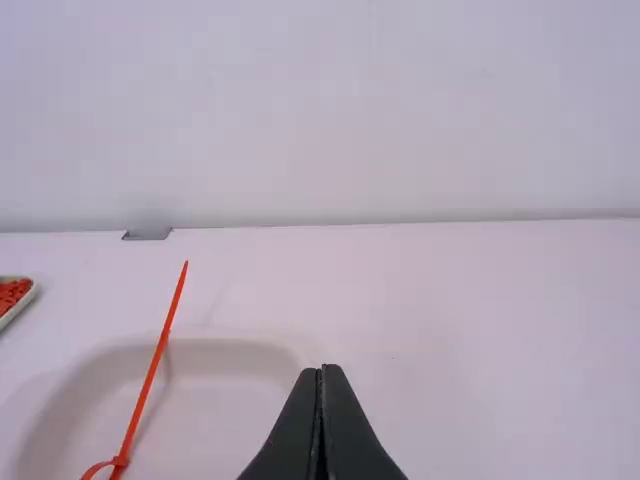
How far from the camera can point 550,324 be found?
1.291 feet

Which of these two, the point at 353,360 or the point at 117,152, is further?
the point at 117,152

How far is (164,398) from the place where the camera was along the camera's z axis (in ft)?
1.050

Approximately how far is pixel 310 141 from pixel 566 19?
0.351m

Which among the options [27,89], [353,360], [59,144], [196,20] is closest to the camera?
[353,360]

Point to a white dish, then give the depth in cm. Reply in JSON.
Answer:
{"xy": [231, 350], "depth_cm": 33.2}

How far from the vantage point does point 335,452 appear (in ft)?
0.190

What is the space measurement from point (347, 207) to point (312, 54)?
0.216 m

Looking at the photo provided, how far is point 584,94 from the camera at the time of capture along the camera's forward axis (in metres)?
0.522

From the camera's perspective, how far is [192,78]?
0.499 metres

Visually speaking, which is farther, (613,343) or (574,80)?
(574,80)

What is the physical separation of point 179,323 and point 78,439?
136 millimetres

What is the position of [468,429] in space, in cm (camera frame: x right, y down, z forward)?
(11.2, 14.1, 29.6)

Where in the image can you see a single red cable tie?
(151, 371)

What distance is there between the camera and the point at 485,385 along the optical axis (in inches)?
13.01

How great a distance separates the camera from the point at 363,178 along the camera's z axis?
57.3cm

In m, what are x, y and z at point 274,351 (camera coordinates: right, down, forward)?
(-0.039, 0.088, 0.324)

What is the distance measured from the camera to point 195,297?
1.438ft

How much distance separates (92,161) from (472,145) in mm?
537
